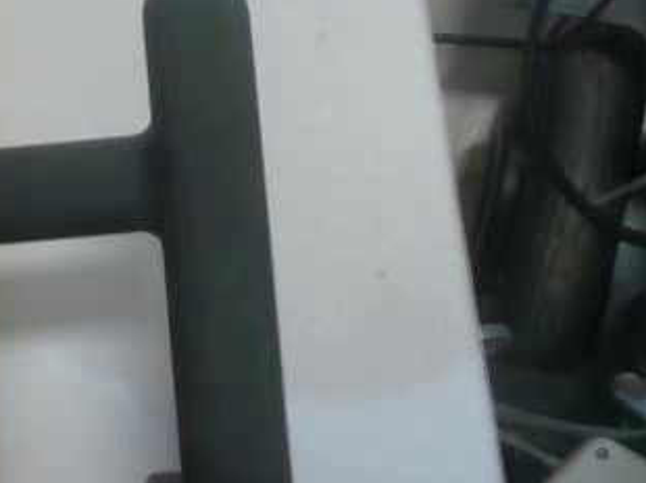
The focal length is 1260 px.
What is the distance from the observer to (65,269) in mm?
237

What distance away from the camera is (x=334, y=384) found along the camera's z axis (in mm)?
238

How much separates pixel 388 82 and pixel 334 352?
2.07 inches

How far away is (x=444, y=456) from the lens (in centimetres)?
23.6

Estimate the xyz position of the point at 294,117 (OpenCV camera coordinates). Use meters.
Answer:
(-0.005, -0.024, 0.241)

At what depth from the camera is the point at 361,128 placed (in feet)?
0.792

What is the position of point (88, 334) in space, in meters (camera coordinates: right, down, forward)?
(-0.044, 0.018, 0.237)

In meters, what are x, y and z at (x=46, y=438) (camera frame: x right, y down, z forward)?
(-0.053, 0.038, 0.239)

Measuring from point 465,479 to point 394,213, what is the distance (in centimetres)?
5.2

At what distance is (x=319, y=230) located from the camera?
9.45 inches

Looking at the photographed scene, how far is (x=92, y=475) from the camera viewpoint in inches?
9.32

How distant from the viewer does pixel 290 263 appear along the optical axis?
0.239 metres

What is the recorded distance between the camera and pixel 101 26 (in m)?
0.243

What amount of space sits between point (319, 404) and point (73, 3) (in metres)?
0.091

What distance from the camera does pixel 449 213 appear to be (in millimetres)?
240

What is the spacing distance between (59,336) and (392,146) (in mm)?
73
